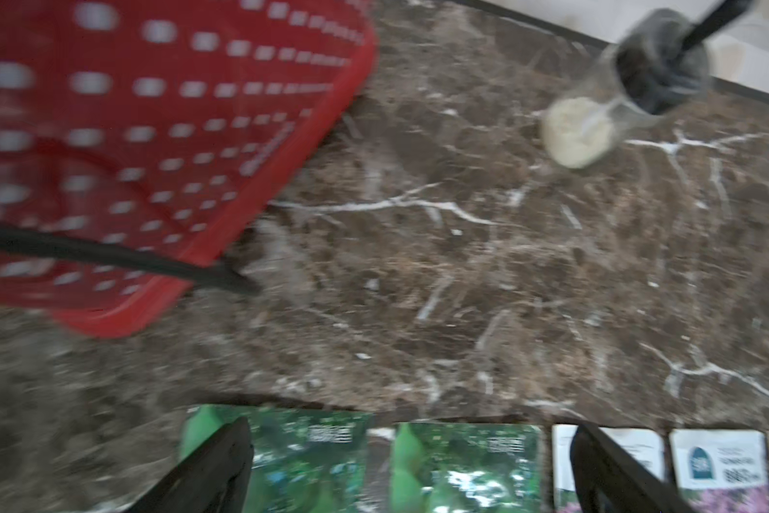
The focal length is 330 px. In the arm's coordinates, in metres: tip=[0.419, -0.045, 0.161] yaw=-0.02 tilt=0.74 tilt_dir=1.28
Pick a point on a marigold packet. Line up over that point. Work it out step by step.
Marigold packet: at (721, 465)
Where the gripper would land: (357, 382)
Gap right in the image ~ 0.318 m
Gap up in the image ~ -0.071 m
Image right, in the arm's axes = (cos(yaw), sin(yaw)) = (cos(-0.02), sin(-0.02)) = (1.000, -0.020)
Image up, in the arm's axes = (-sin(yaw), cos(yaw)) = (0.020, 1.000)
Move = gap right * image right + gap up * image up = 0.318 * (1.000, -0.020) + (-0.071) * (0.020, 1.000) = (0.317, -0.077) m
New position = tip + move = (0.419, -0.045) + (0.317, -0.077) = (0.736, -0.122) m
Distance to move = sqrt(0.317**2 + (-0.077)**2) = 0.326 m
Lined up to begin with (within 0.02 m)? 0.326 >= 0.02, so no
